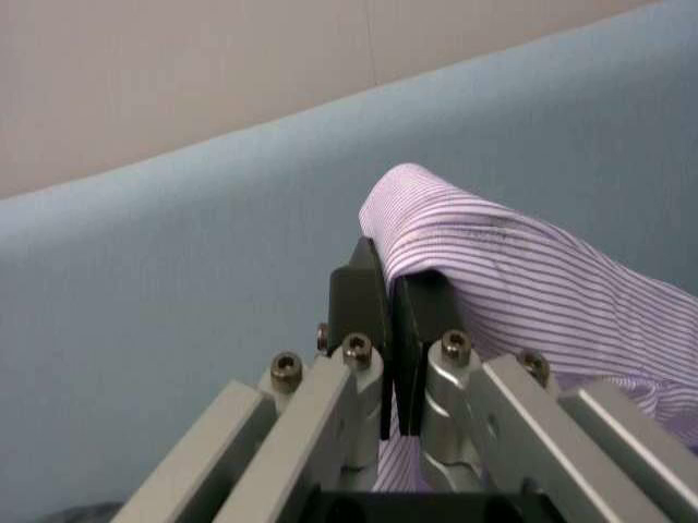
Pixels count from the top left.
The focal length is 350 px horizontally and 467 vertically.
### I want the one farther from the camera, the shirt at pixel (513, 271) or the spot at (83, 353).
spot at (83, 353)

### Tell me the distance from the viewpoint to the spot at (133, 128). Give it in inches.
20.6

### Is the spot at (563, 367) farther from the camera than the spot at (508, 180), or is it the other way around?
spot at (508, 180)

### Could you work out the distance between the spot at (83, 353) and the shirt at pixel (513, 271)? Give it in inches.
23.3

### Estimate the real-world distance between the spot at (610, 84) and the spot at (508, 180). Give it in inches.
5.4

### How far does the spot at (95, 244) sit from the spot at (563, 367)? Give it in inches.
21.1

